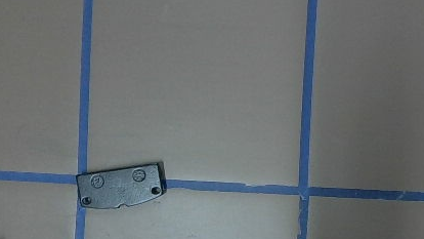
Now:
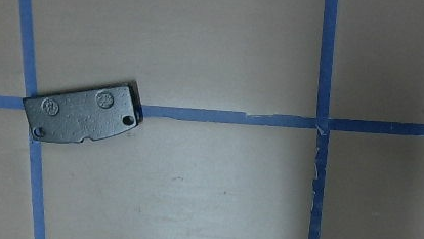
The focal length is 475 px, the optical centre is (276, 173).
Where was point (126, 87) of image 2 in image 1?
[155, 166]
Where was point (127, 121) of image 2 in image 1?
[154, 191]
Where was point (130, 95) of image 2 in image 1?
[158, 172]
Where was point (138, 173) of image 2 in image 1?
[160, 232]
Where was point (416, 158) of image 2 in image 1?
[376, 216]
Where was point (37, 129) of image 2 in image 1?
[84, 198]
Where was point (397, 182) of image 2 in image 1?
[363, 235]
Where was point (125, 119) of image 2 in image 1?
[153, 189]
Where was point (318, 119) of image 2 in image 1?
[299, 187]
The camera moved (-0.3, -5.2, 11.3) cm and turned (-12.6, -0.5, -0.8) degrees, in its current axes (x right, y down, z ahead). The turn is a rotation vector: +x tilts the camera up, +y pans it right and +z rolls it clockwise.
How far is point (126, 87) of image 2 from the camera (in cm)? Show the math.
Same point in image 1: (155, 166)
Lens distortion: small
Corrected for the turn = (155, 166) rotated by (12.6, 0.5, 0.8) degrees = (157, 58)
Shift in x = 157 - 126 = 31 px
Pixels from centre = 157 - 276 = -119 px
Depth = (focal length * move right - pixels from centre * move ahead) / shift = (475 * (-0.3) - (-119) * 11.3) / 31 = (-142.5 - (-1344.7)) / 31 = 1202.2 / 31 = 38.8 cm
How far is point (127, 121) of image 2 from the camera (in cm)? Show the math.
Same point in image 1: (154, 191)
Lens distortion: small
Corrected for the turn = (154, 191) rotated by (12.6, 0.5, 0.8) degrees = (157, 84)
Shift in y = 84 - 121 = -37 px
Pixels from centre = 84 - 173 = -89 px
Depth = (focal length * move down - pixels from centre * move ahead) / shift = (475 * (-5.2) - (-89) * 11.3) / (-37) = (-2470 - (-1005.7)) / (-37) = -1464.3 / (-37) = 39.6 cm
